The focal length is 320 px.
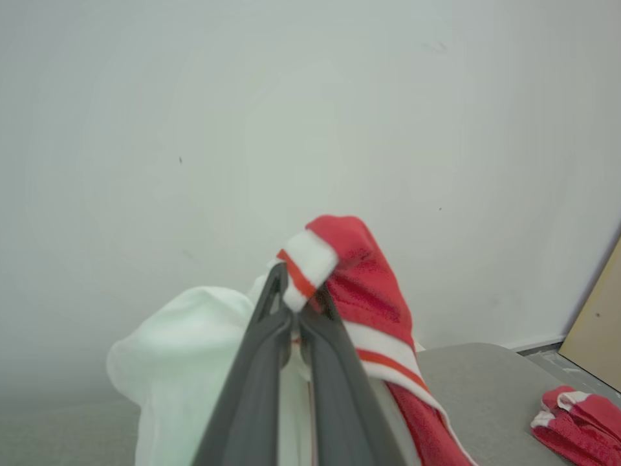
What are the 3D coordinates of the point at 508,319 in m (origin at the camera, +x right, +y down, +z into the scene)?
(0.622, 0.273, 1.059)

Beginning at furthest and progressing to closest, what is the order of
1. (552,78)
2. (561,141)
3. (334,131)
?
(561,141)
(552,78)
(334,131)

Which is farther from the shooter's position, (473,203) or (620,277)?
(620,277)

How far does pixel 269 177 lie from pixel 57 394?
1.780 ft

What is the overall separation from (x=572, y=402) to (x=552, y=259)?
76.2 centimetres

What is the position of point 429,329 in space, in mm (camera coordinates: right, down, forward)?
(319, 262, 907)

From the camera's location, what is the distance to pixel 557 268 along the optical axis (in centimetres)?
105.5

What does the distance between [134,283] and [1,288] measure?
18.4cm

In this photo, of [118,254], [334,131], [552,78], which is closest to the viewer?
[118,254]

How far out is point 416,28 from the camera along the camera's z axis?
21.63 inches

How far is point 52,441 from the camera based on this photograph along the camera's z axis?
0.886ft

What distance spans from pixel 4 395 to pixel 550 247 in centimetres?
134.6

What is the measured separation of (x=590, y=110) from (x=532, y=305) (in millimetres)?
601

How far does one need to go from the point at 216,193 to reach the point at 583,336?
1.387m

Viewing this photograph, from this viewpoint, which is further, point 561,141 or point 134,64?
point 561,141

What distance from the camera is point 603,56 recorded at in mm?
771

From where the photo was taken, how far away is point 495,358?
55.3 centimetres

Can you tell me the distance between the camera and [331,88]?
0.527 m

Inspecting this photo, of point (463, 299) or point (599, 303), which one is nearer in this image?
point (463, 299)

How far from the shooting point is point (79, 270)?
0.464 metres

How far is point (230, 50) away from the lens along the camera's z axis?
44.1 cm

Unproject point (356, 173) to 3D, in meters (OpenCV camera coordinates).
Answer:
(0.084, -0.113, 0.611)

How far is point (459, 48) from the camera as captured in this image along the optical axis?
1.971ft
